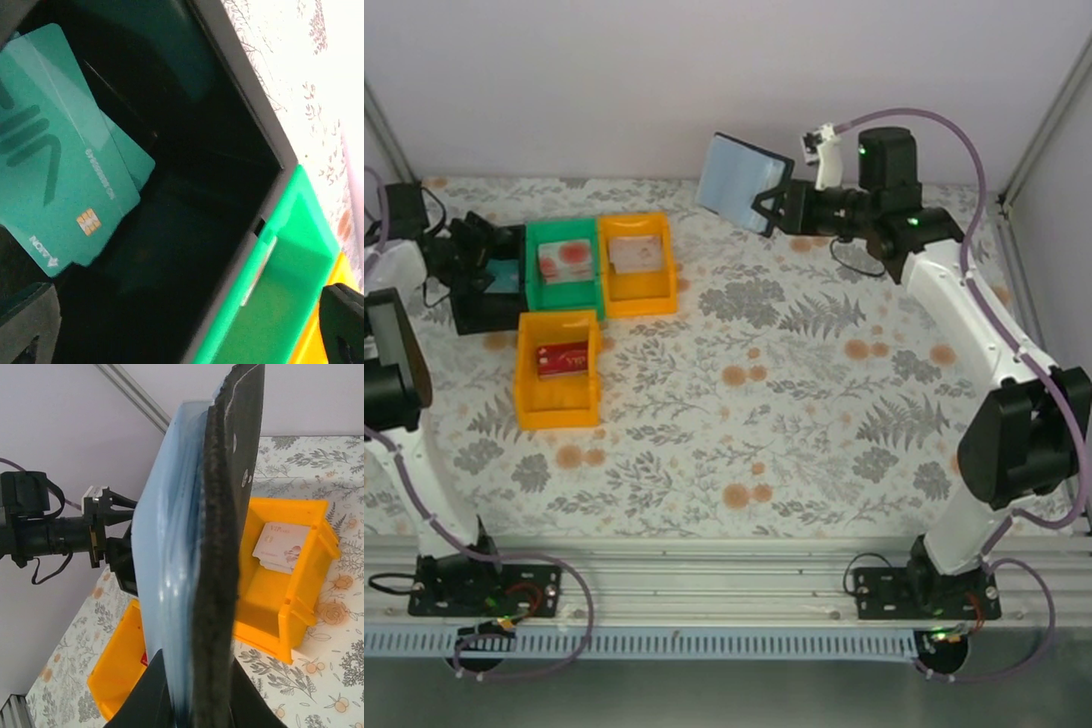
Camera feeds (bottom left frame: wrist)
If I'm looking through this camera, how far away is the pale card near (282, 546)?
Options: 42.0 centimeters | 82.6 centimeters
42.0 centimeters
Tell me how far it is between the spot at pixel (343, 587) and the pale card near (282, 546).
Options: 18.4 centimeters | 12.8 centimeters | 8.9 centimeters | 26.6 centimeters
8.9 centimeters
Give an estimate of the distance between the spot at pixel (130, 678) and the spot at pixel (5, 582).
Options: 35.8 centimeters | 16.4 centimeters
35.8 centimeters
Is the spot at pixel (142, 402) set back farther from the camera than the spot at pixel (126, 630)?
Options: No | Yes
Yes
Determine the distance from the spot at pixel (142, 402) to the spot at pixel (126, 630).
Options: 13.9 centimeters | 21.4 centimeters | 51.2 centimeters | 33.1 centimeters
51.2 centimeters
Which is the more distant of the spot at pixel (124, 659) and the spot at pixel (343, 587)?
Options: the spot at pixel (343, 587) | the spot at pixel (124, 659)
the spot at pixel (124, 659)
How far back from the lens is the spot at pixel (5, 582)?
Options: 38.9 centimeters | 211.5 centimeters | 120.2 centimeters | 68.4 centimeters
68.4 centimeters
Need depth of the spot at pixel (111, 504) from the camera.
Options: 86.8 centimeters | 28.0 centimeters | 49.4 centimeters
49.4 centimeters
